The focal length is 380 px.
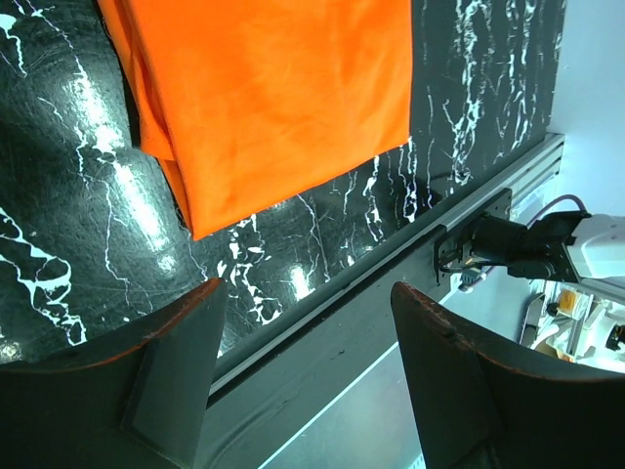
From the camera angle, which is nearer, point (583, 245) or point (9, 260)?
point (9, 260)

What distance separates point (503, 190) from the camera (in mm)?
594

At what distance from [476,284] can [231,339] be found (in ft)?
1.475

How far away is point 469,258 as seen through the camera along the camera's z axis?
55.9cm

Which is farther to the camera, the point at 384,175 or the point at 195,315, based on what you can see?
the point at 384,175

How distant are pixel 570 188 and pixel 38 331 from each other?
865mm

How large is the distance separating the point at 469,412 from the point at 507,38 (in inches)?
21.11

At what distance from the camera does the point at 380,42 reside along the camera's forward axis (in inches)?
12.10

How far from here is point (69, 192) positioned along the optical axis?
22.2 cm

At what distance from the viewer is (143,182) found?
0.247 metres

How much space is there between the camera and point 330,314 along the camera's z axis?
416mm

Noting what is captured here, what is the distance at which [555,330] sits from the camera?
110.6cm

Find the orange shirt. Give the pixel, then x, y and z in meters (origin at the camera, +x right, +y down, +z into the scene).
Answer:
(274, 98), at (-0.027, -0.095, 0.258)

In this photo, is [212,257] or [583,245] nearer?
[212,257]

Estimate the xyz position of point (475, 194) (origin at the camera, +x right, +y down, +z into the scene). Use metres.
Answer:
(0.230, -0.062, 0.542)

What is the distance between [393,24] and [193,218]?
22.4 cm

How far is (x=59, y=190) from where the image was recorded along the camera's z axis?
21.8 cm

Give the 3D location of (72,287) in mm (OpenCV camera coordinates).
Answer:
(-153, 31, 238)
